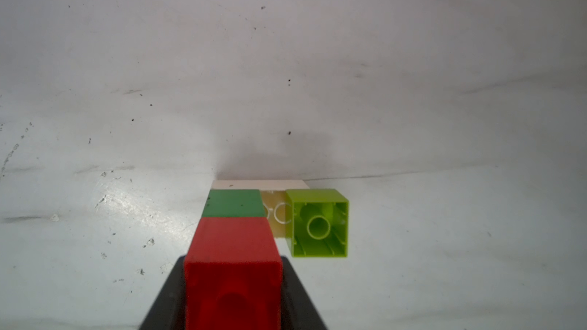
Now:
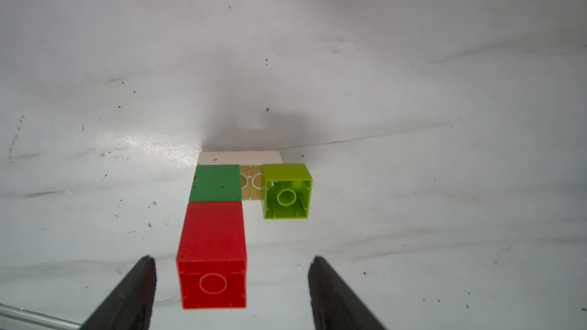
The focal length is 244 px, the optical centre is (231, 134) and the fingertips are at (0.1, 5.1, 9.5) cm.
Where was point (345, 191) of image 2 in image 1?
[381, 241]
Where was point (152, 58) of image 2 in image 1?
[172, 72]
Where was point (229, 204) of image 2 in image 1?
[250, 219]
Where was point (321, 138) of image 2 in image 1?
[349, 170]
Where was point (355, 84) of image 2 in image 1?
[382, 111]
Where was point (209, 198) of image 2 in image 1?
[226, 214]
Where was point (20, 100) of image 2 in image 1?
[31, 107]
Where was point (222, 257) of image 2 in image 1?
[247, 258]
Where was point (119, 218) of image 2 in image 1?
[106, 259]
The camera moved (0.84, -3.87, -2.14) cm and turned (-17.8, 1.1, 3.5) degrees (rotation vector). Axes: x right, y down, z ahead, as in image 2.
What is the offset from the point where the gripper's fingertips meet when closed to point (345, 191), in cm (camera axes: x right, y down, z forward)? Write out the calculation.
In image 1: (381, 241)
Lens distortion: small
Without the rotation = (381, 241) rotated by (17.8, -1.1, -3.5) degrees = (367, 150)
Parallax in y = 150 - 191 = -41 px
Pixels from centre = 150 - 134 = 16 px
Depth = (focal length * move down - pixels from centre * move ahead) / parallax = (244 * (-3.87) - 16 * (-2.14)) / (-41) = (-944.28 - (-34.24)) / (-41) = -910.04 / (-41) = 22.2 cm
Right of the camera ~ 10.4 cm
Down from the camera ~ 4.8 cm
Offset = (right, down, depth) - fingertips = (10.4, 4.8, 22.2) - (0.1, 5.1, 9.5) = (10.3, -0.3, 12.7) cm
Between the fingers? no
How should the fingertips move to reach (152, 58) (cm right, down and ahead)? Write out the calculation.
In image 1: (172, 72)
Lens distortion: small
Without the rotation = (172, 72) rotated by (17.8, -1.1, -3.5) degrees = (151, -15)
Parallax in y = -15 - 58 = -73 px
Pixels from centre = -15 - 134 = -149 px
Depth = (focal length * move down - pixels from centre * move ahead) / parallax = (244 * (-3.87) - (-149) * (-2.14)) / (-73) = (-944.28 - 318.86) / (-73) = -1263.14 / (-73) = 17.3 cm
Right of the camera ~ -5.6 cm
Down from the camera ~ -5.0 cm
Offset = (right, down, depth) - fingertips = (-5.6, -5.0, 17.3) - (0.1, 5.1, 9.5) = (-5.7, -10.1, 7.8) cm
Between the fingers? no
